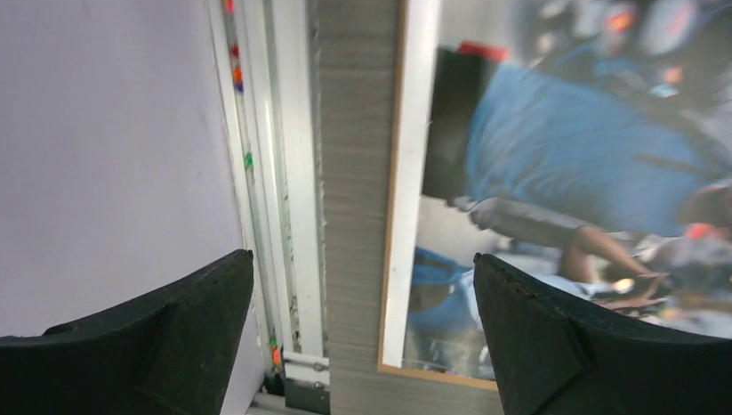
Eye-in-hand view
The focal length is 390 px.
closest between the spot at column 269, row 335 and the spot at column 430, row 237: The spot at column 430, row 237
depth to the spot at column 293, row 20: 0.215 metres
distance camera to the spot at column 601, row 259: 0.242 metres
